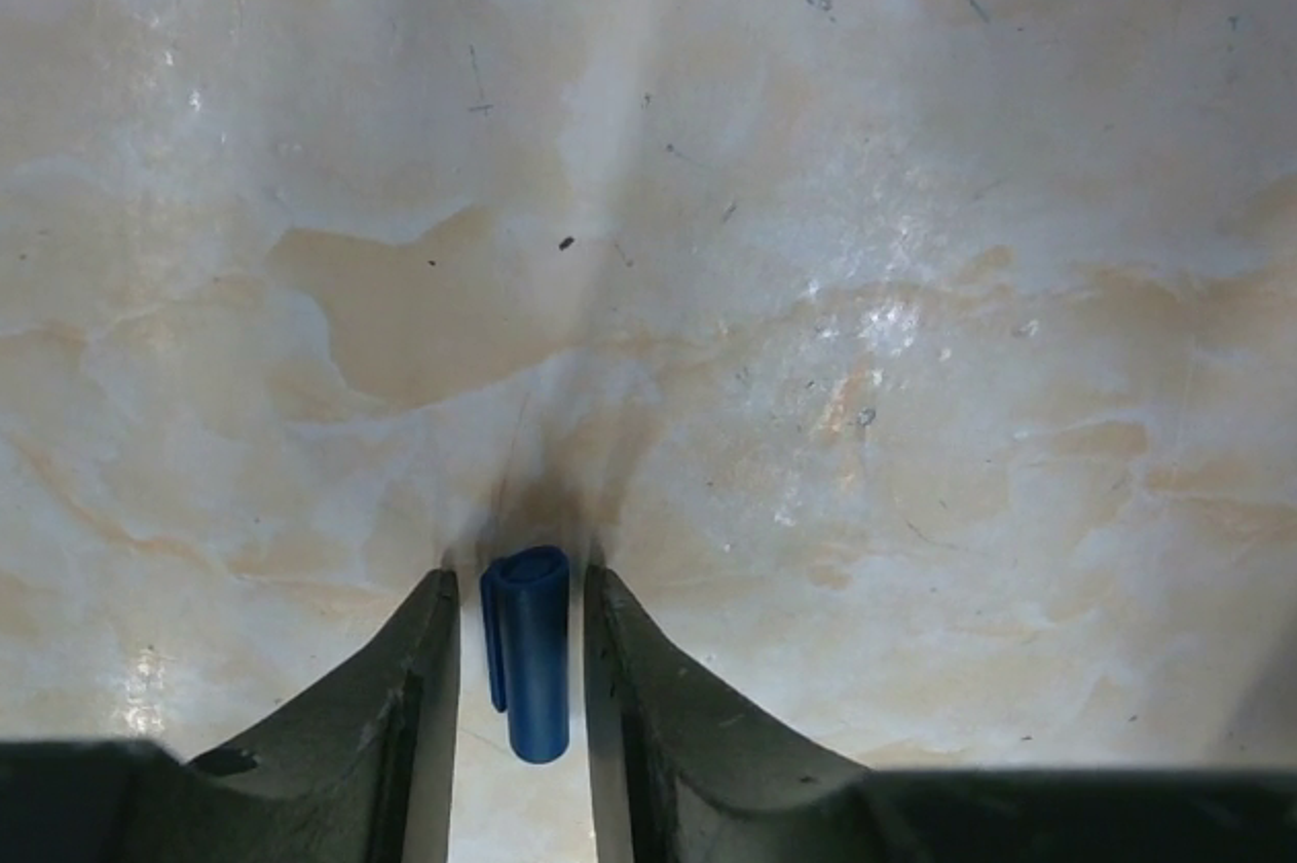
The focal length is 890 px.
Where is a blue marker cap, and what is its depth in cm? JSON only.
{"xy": [523, 588], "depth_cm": 14.2}
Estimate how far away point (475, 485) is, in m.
0.143
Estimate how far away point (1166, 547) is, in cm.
14.2
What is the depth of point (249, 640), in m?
0.161
